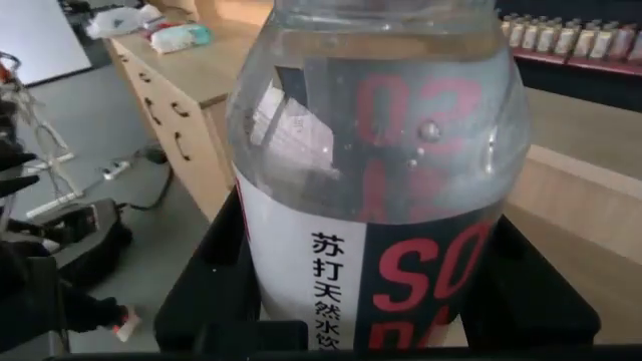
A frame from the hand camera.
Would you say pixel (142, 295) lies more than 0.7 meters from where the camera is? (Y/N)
Y
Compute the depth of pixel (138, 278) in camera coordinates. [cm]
151 centimeters
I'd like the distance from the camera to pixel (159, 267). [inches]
61 inches
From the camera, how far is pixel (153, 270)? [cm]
154 centimeters
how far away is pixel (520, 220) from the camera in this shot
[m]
0.62 meters
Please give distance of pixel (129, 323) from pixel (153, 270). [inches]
11 inches
